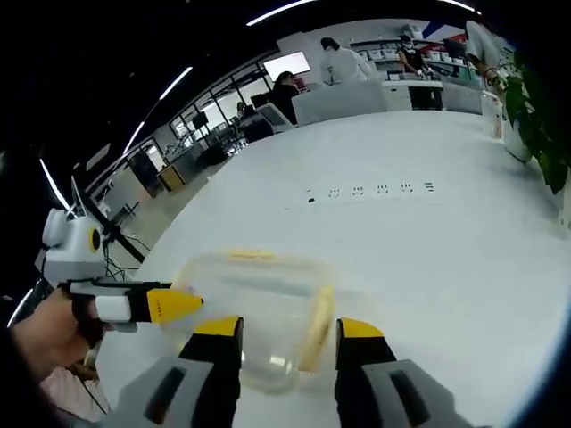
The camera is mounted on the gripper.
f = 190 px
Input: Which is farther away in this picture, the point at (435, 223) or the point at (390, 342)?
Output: point at (435, 223)
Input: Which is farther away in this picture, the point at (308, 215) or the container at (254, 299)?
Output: point at (308, 215)
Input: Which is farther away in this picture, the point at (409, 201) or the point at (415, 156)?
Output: point at (415, 156)
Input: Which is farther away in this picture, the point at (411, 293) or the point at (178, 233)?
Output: point at (178, 233)
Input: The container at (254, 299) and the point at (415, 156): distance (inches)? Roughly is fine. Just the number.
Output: 16
